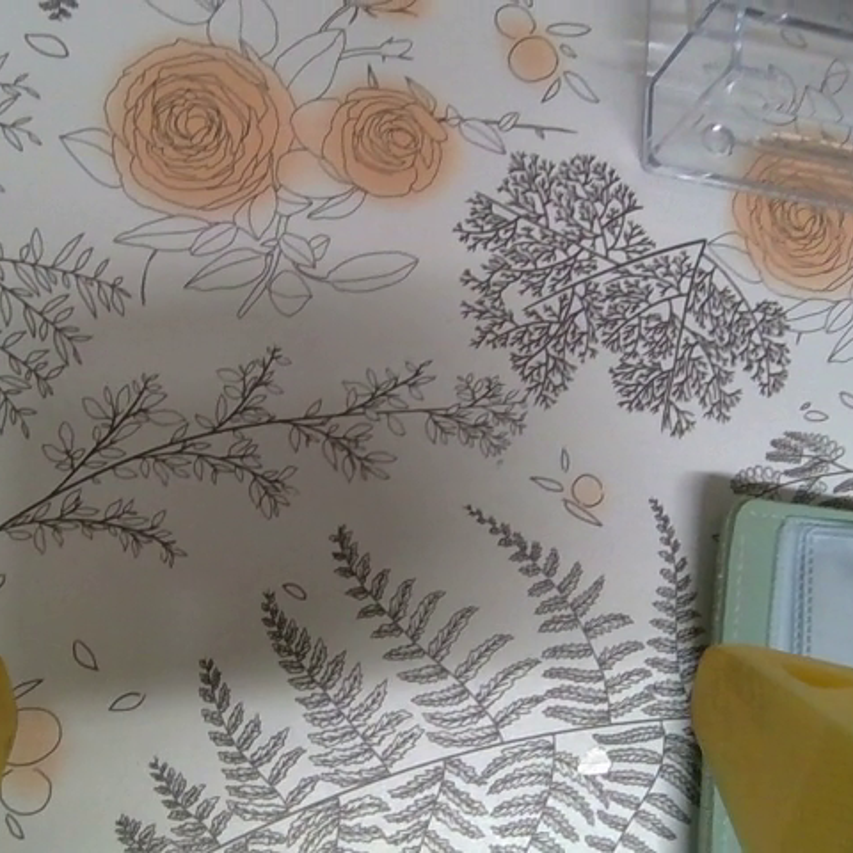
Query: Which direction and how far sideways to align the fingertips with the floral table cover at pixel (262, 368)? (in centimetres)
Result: Probably 1.9 cm left.
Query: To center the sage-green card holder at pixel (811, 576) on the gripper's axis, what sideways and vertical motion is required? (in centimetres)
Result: Go 9.9 cm right and 2.2 cm down.
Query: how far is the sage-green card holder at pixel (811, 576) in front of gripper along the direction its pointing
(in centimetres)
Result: 5.0 cm from the fingertips.
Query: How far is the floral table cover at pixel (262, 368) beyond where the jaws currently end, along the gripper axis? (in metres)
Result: Around 0.068 m forward.
